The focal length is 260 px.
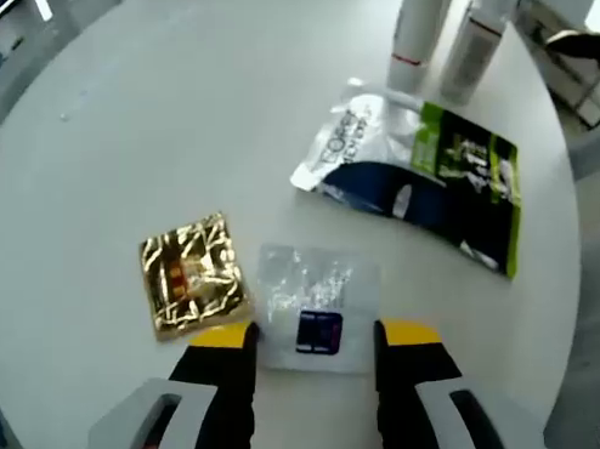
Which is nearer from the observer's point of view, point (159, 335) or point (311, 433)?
point (311, 433)

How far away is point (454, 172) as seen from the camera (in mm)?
147

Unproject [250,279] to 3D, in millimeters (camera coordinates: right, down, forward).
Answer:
(-26, 30, 134)

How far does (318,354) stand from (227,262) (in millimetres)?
69

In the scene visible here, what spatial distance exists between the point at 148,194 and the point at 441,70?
0.283 meters

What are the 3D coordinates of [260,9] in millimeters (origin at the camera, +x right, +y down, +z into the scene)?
(-57, -294, 259)

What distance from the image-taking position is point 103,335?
122 mm

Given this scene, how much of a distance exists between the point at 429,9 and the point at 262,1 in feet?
0.942

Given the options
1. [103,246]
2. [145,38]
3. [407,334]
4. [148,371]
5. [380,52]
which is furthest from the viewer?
[145,38]

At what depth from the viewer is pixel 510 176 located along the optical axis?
14.9 centimetres

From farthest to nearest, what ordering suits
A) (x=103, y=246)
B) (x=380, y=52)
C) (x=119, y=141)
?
(x=380, y=52), (x=119, y=141), (x=103, y=246)

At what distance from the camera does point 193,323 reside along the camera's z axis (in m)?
0.126

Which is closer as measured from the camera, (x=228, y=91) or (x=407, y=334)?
(x=407, y=334)

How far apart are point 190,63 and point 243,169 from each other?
0.534 feet

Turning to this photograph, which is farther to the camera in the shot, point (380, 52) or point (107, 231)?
point (380, 52)

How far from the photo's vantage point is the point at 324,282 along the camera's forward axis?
0.132 m

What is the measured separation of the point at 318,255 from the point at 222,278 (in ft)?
0.176

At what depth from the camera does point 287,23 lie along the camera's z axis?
23.4 centimetres

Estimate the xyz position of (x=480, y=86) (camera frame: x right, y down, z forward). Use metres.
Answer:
(0.185, -0.140, 0.188)

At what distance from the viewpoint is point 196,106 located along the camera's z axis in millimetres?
185

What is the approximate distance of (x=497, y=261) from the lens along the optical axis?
127 mm

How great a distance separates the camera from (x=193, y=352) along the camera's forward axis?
0.080m

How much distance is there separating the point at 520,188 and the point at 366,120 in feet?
0.446
